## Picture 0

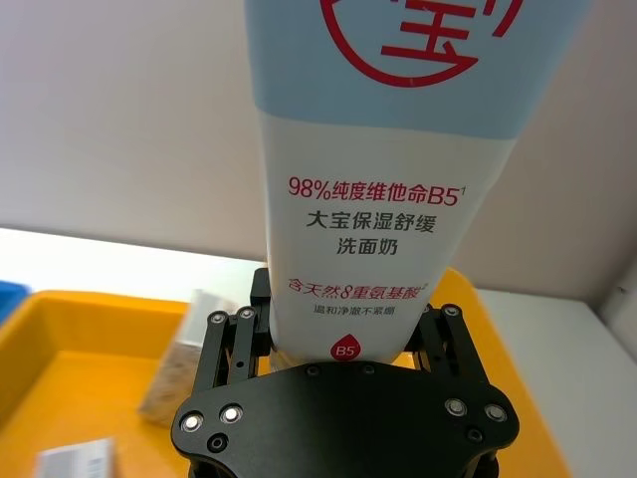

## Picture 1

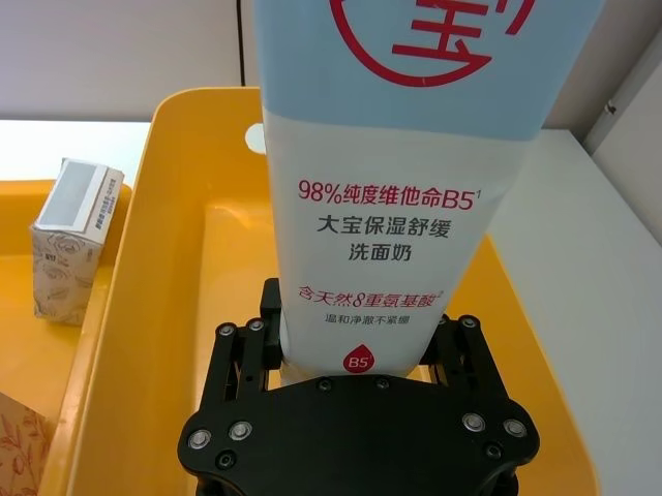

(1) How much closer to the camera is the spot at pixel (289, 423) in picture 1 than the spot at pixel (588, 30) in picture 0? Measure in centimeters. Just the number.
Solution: 23.2
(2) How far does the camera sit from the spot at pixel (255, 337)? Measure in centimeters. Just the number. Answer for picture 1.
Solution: 14.5
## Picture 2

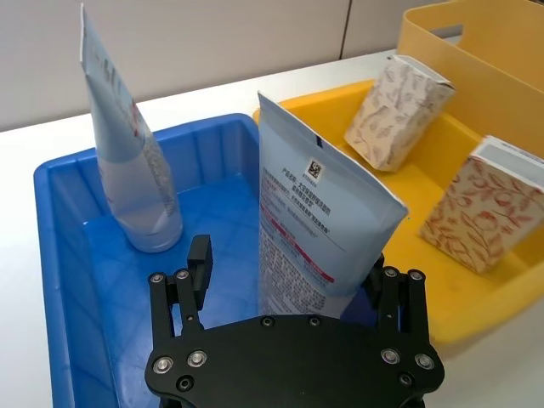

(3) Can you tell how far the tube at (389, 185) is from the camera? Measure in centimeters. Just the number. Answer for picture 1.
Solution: 8.9
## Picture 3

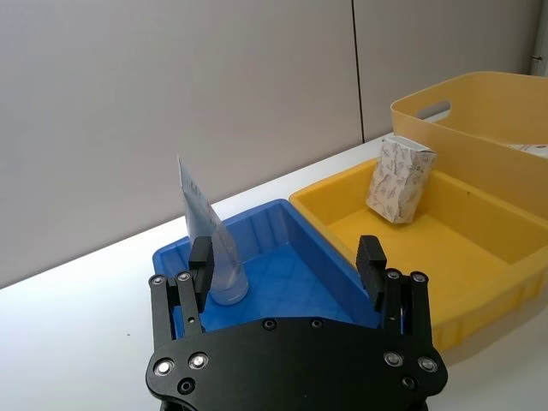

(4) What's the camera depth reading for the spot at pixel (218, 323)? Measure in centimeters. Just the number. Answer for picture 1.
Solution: 30.6
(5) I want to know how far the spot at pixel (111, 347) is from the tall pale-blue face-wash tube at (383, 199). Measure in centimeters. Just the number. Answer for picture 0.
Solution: 34.9
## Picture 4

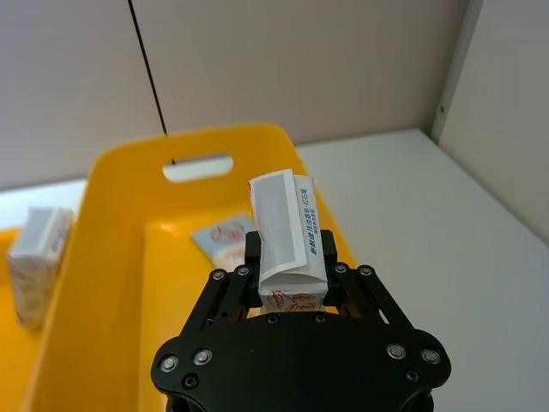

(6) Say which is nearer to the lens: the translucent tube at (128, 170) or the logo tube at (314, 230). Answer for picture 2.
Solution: logo tube
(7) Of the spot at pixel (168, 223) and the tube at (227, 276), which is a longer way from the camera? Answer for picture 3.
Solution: spot at pixel (168, 223)
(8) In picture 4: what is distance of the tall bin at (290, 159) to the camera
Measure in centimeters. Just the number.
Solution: 33.9
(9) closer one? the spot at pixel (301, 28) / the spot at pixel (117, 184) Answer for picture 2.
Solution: spot at pixel (117, 184)
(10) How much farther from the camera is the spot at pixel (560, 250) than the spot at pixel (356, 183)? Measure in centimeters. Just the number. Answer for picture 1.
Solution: 29.5
